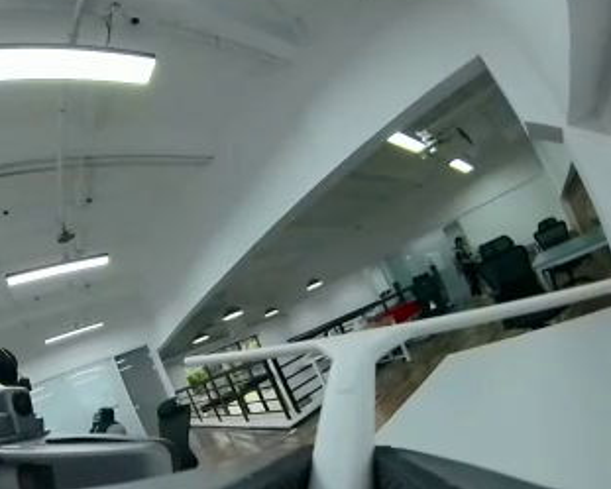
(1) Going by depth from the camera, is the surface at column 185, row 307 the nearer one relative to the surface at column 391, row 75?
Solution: No.
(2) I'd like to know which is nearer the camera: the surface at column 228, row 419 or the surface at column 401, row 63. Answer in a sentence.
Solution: In this photo, of the surface at column 228, row 419 and the surface at column 401, row 63, the one closer to the camera is the surface at column 401, row 63.
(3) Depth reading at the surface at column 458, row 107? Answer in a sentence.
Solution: From the lens, the surface at column 458, row 107 is about 11.0 ft away.
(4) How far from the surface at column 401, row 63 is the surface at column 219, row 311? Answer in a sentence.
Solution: Measured in 3D, the distance from the surface at column 219, row 311 to the surface at column 401, row 63 is 16.3 ft.
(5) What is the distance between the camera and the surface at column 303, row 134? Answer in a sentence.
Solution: The surface at column 303, row 134 has a depth from the camera of 8.5 ft.
